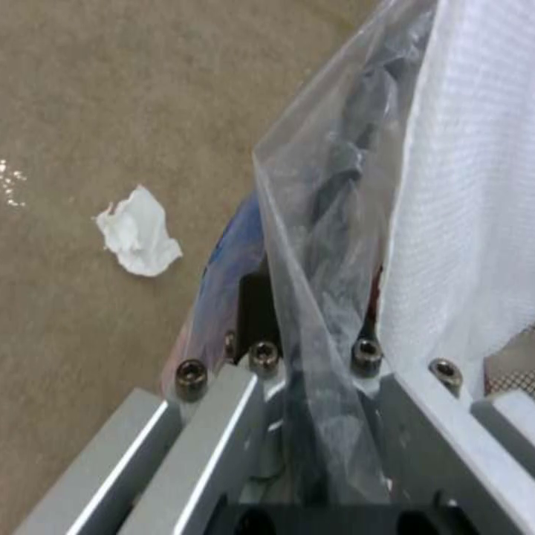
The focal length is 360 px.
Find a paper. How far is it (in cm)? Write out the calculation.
Pixel: (133, 229)
Endpoints: (114, 252), (165, 219)
Apparent size = √((165 − 114)² + (252 − 219)²) = 61 px
Real size ≈ 7.9 cm
Distance from the camera = focal length × real size / apparent size = 360 × 7.9 / 61 = 46.6 cm
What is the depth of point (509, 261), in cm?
13.7
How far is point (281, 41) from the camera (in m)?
0.756
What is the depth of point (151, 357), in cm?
44.8
